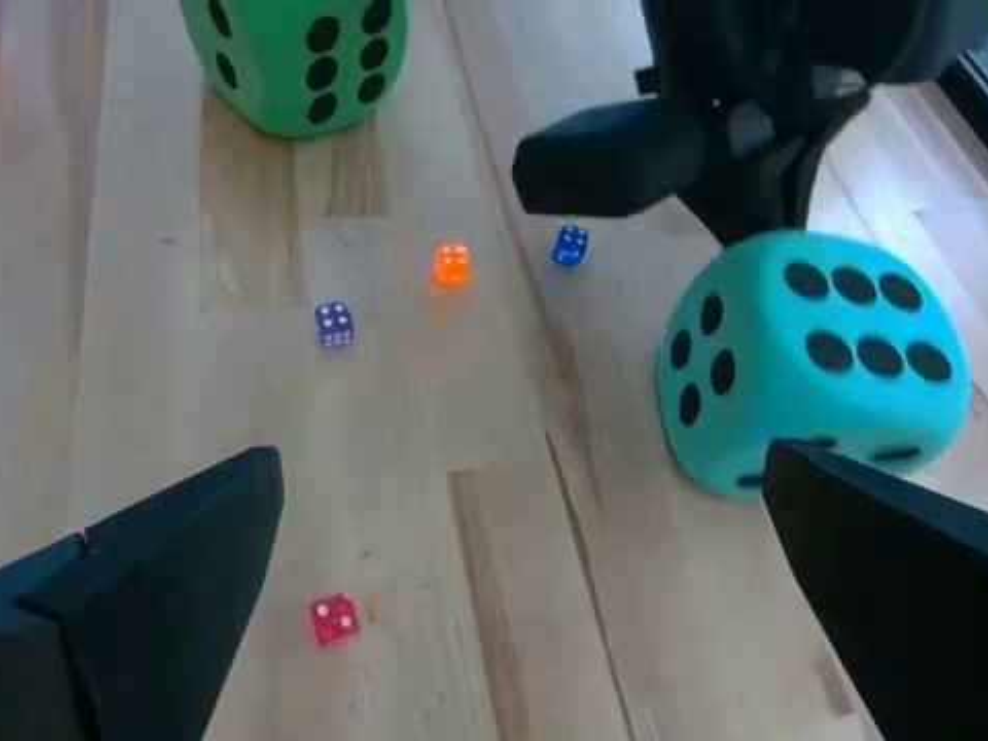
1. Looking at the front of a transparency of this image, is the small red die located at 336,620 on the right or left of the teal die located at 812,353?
left
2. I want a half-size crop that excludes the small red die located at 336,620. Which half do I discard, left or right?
left
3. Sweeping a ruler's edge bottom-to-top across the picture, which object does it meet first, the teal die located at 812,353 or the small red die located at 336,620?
the small red die
